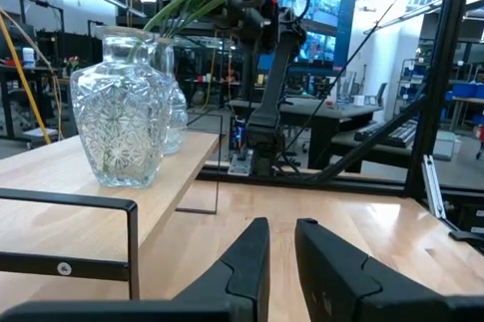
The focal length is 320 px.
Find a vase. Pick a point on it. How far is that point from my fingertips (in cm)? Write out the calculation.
Where the fingertips would meet: pixel (280, 227), depth: about 11.0 cm
Vase: pixel (120, 93), depth: about 24.4 cm
Forward = object depth - fingertip depth = 24.4 - 11.0 = 13.4 cm
Right of the fingertips: about -10.9 cm
Down from the fingertips: about -7.8 cm
Total distance = sqrt(forward^2 + right^2 + down^2) = sqrt(13.4^2 + (-10.9)^2 + (-7.8)^2) = 19.0 cm
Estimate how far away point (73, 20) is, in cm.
431.6
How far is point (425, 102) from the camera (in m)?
0.720
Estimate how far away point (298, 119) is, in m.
1.118
